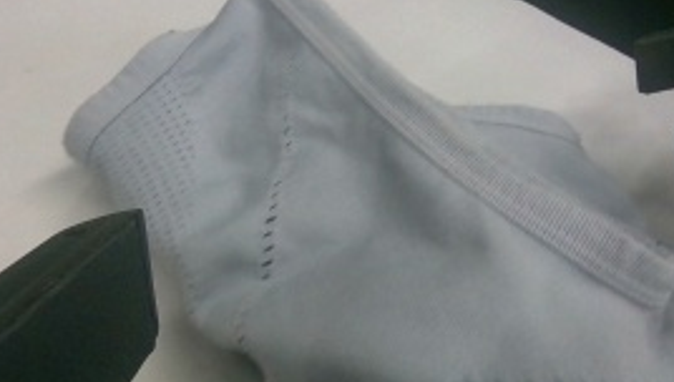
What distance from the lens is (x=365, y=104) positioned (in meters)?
0.171

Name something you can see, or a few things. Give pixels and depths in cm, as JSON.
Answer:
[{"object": "garment", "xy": [393, 224], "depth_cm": 15.5}]

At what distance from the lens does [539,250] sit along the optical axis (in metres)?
0.141

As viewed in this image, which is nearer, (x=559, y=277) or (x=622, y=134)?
(x=559, y=277)

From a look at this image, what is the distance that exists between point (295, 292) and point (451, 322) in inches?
1.73

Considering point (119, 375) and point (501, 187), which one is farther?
point (501, 187)

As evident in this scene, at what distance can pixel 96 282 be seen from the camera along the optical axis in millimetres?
77

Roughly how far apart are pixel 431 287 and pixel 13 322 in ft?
0.325

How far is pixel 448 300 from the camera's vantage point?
13.6 cm

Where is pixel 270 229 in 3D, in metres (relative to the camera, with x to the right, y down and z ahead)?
(-0.019, 0.012, 0.163)

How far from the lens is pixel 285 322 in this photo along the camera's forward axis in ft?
0.478

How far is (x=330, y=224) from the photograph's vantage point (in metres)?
0.161

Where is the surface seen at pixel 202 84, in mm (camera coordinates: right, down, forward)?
(-48, -38, 200)

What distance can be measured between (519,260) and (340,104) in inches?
2.95

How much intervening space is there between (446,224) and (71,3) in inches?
10.13

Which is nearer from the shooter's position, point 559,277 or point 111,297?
point 111,297

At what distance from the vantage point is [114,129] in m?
0.193

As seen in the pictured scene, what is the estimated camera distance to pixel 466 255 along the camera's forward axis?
0.141 metres
